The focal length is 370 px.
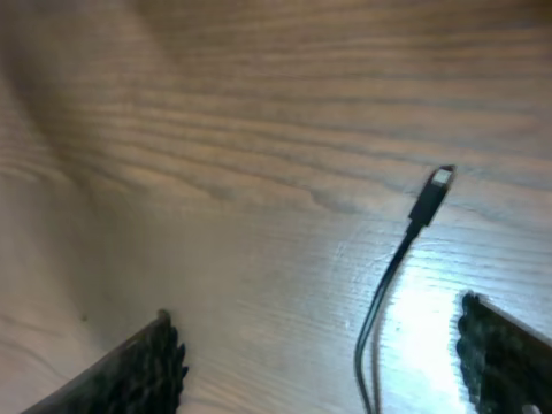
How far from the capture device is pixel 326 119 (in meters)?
0.203

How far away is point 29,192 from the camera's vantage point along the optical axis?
0.399 m

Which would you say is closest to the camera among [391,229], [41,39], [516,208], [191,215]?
[516,208]

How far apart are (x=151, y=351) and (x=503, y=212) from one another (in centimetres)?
16.0

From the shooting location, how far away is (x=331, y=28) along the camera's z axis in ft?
0.621

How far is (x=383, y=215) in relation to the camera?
0.199 m

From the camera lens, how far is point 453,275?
0.611ft

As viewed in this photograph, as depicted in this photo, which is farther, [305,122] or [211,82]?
[211,82]

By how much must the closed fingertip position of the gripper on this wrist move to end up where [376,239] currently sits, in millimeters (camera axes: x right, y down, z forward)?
(49, -16, 110)

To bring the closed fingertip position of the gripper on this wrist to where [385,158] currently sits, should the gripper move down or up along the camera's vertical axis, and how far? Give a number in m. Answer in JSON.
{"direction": "up", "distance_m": 0.060}

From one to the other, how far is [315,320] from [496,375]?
0.170 m

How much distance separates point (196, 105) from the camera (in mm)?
251

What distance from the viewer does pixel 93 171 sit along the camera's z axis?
1.084 ft

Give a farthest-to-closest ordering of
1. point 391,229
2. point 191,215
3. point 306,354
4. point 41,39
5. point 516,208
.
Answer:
1. point 41,39
2. point 191,215
3. point 306,354
4. point 391,229
5. point 516,208

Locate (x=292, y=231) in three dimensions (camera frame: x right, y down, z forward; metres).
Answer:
(0.011, 0.015, 0.234)

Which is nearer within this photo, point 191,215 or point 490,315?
point 490,315

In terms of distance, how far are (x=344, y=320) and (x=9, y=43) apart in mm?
371

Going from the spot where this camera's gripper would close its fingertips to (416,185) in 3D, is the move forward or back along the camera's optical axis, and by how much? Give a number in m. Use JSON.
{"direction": "forward", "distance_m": 0.091}

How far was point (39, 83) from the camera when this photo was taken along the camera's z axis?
0.340 meters

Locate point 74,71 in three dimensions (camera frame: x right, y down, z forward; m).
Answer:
(-0.161, -0.108, 0.311)

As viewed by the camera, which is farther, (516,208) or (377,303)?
(377,303)

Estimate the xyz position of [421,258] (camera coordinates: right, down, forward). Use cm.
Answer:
(7.8, 2.7, 19.4)

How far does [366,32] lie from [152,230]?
0.219 meters

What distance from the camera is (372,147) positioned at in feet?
0.634

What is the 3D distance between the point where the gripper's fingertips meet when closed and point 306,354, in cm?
17.3

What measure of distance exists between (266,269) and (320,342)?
6.0 centimetres

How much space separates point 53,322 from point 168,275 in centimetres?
22.6
